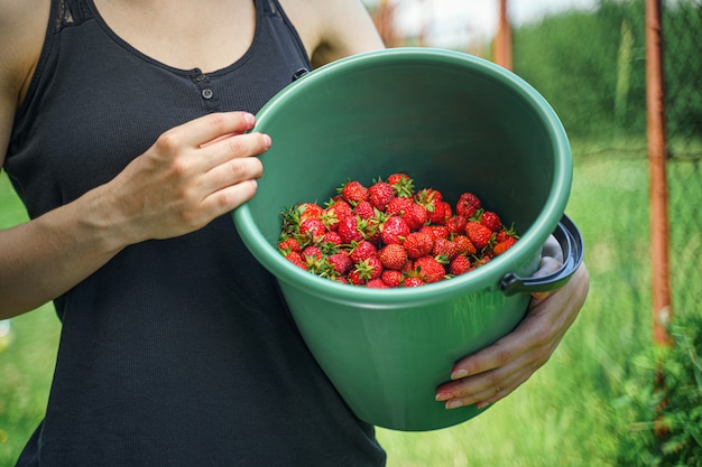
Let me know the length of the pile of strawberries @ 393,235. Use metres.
Approx. 0.209 m.
